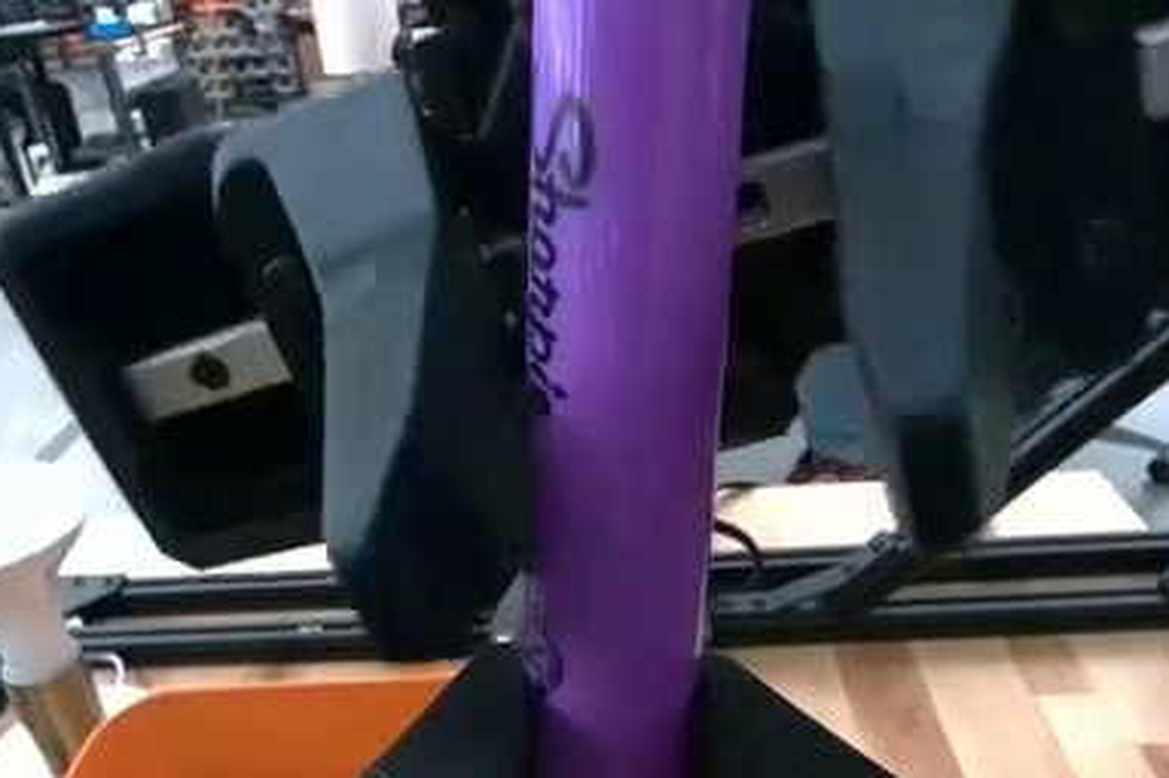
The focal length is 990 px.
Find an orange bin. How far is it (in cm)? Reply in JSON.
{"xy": [239, 755], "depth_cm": 47.7}
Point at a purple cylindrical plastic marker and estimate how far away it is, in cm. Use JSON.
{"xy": [639, 35], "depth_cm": 7.8}
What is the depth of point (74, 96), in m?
5.33
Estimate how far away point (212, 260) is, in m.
0.15
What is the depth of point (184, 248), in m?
0.15
